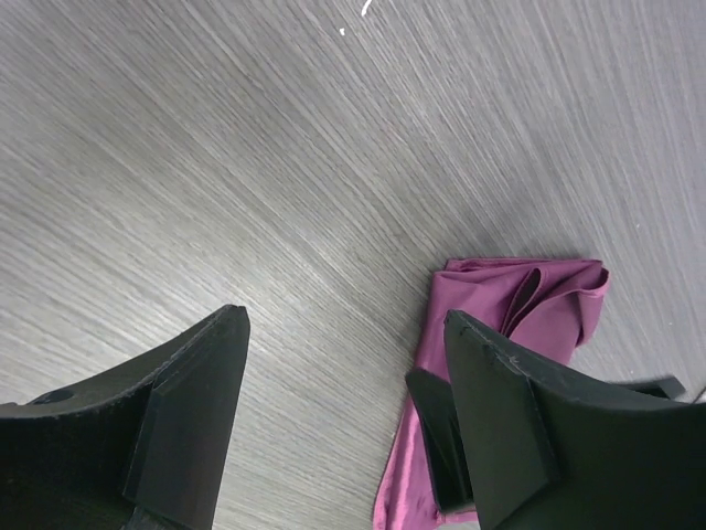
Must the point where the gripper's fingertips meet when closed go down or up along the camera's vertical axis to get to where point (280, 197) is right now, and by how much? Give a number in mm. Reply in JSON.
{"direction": "up", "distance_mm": 54}

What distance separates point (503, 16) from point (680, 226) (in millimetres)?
279

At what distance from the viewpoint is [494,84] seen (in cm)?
25.0

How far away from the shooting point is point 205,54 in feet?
0.599

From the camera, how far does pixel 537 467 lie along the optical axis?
0.077 m

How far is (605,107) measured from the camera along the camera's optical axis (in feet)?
0.966

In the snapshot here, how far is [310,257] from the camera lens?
23.8 centimetres

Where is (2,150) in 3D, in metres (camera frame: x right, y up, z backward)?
(-0.135, 0.045, -0.165)

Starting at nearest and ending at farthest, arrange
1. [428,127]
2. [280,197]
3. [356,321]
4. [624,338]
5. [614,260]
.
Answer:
1. [280,197]
2. [428,127]
3. [356,321]
4. [614,260]
5. [624,338]

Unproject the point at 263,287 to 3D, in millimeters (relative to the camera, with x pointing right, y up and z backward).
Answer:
(-49, -11, -232)

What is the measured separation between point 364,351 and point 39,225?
18.5 cm

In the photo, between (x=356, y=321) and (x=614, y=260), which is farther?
(x=614, y=260)

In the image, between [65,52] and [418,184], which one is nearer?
[65,52]

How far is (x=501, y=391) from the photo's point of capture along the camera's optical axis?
95 mm

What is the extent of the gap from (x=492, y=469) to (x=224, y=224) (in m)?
0.161

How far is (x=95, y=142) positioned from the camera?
0.580 feet

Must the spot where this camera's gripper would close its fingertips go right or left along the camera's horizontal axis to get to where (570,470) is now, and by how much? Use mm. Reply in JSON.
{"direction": "right", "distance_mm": 37}

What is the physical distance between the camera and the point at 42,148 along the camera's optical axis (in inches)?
6.69

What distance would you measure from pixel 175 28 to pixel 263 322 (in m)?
0.145

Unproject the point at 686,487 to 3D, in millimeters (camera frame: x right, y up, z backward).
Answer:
(37, -25, -48)

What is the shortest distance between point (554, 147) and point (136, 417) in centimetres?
29.3

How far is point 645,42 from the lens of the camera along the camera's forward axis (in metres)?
0.289

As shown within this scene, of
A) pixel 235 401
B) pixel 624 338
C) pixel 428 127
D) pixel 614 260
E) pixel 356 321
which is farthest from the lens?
pixel 624 338

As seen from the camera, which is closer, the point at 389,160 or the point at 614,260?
the point at 389,160

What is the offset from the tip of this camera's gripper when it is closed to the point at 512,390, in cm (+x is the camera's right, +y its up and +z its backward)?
(3.6, -0.7, 6.1)

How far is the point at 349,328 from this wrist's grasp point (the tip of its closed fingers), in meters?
0.119

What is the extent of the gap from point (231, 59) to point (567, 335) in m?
0.311
